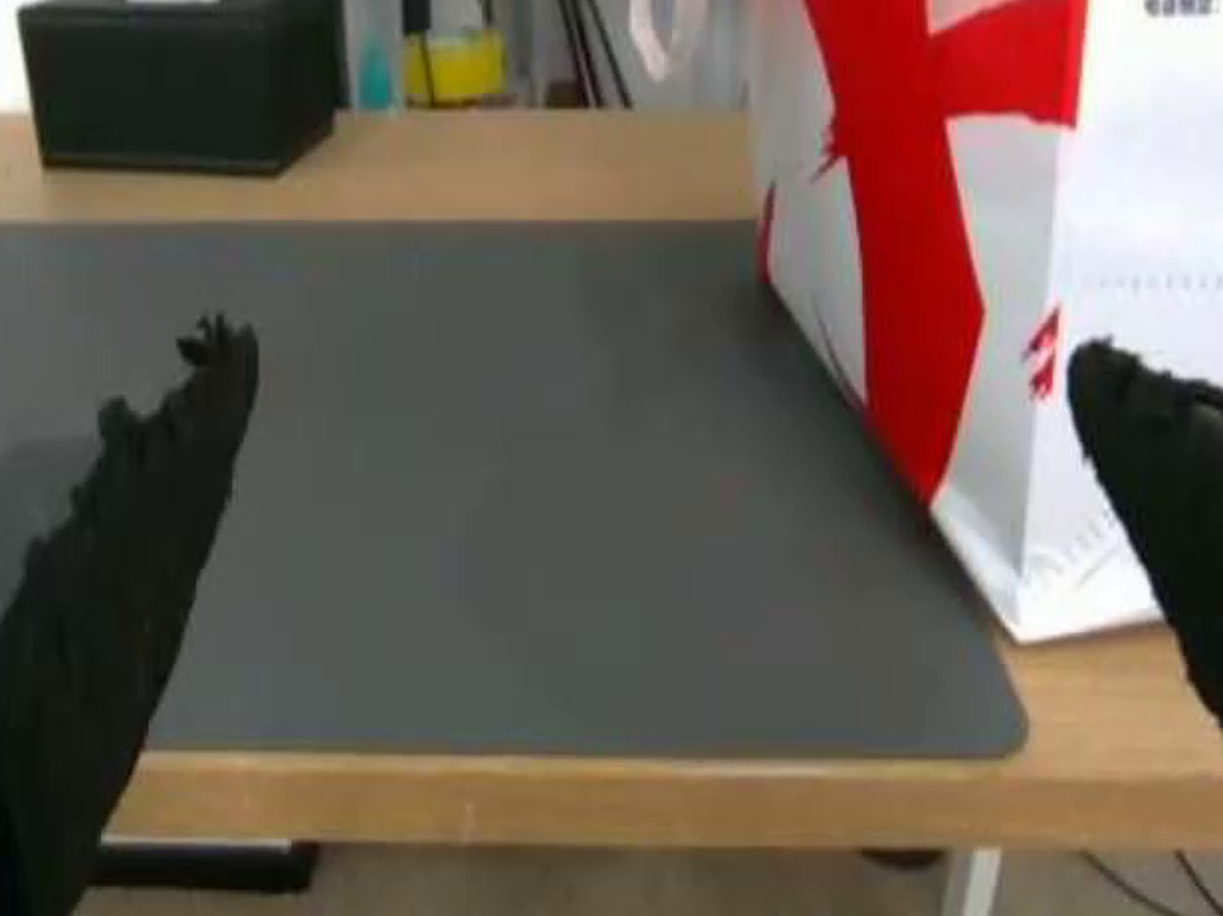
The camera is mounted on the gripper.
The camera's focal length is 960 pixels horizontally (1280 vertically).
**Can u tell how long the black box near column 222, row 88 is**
It's about 235 mm long.

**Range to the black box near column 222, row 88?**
About 715 mm from the camera.

